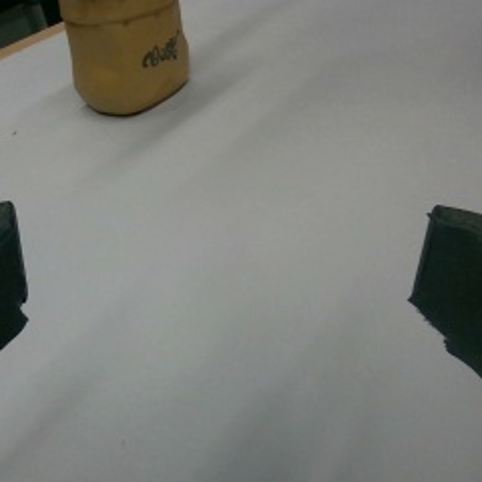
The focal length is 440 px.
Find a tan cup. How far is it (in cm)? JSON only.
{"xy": [127, 51], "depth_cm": 27.0}
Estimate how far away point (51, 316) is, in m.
0.18
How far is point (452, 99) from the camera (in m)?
0.26
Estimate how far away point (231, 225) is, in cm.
20.7
